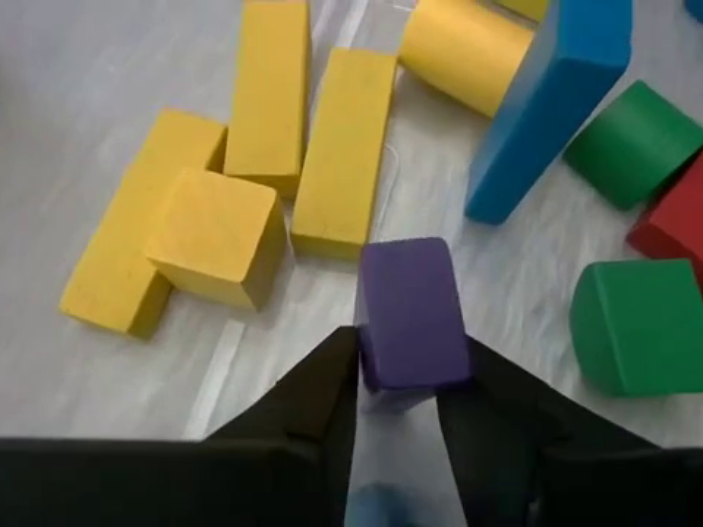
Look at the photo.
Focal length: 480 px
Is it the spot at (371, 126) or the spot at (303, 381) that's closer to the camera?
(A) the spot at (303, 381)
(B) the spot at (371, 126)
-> A
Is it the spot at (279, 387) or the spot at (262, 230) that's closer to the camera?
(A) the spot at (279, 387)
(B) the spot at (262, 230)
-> A
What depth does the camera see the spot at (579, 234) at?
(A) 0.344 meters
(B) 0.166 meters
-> B
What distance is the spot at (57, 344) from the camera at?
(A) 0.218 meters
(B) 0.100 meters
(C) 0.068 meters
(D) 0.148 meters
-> D
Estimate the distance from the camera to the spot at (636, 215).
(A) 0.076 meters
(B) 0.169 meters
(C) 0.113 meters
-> B
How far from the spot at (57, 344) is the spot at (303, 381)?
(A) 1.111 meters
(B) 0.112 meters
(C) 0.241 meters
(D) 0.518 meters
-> B
